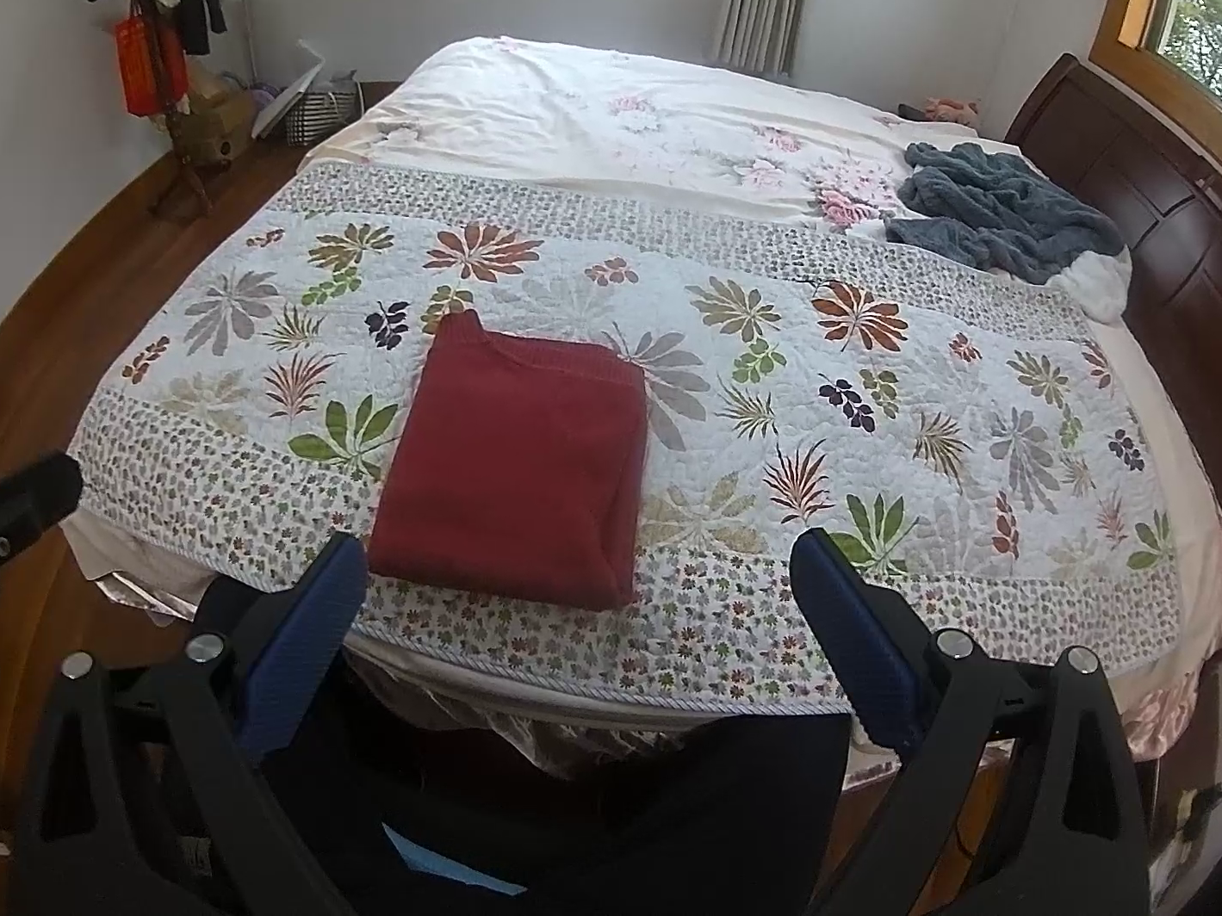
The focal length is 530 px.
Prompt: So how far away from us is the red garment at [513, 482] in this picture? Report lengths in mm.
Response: The red garment at [513, 482] sits about 485 mm away.

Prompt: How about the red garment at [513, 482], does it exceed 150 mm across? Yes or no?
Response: yes

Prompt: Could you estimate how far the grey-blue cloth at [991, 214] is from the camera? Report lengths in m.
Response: I'd say 0.88 m.

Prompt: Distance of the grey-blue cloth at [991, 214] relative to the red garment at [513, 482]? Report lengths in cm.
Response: That's roughly 117 cm.

